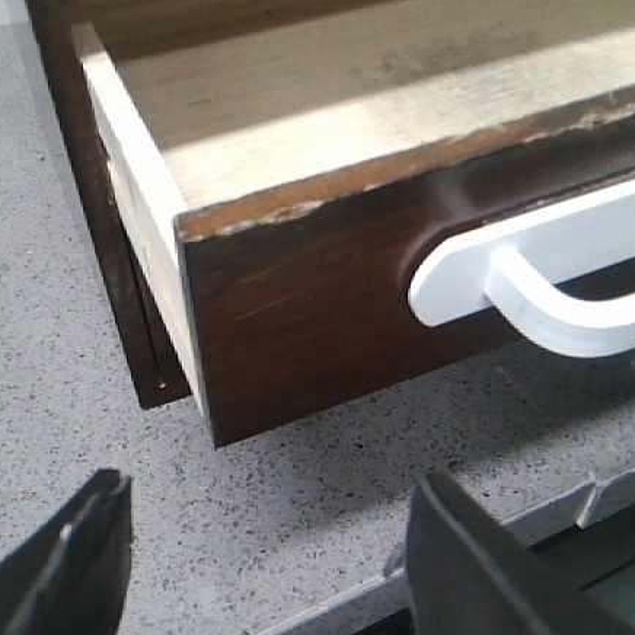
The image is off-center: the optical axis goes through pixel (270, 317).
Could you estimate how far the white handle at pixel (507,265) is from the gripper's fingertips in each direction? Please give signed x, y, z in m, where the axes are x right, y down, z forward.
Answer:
(0.062, -0.046, 0.070)
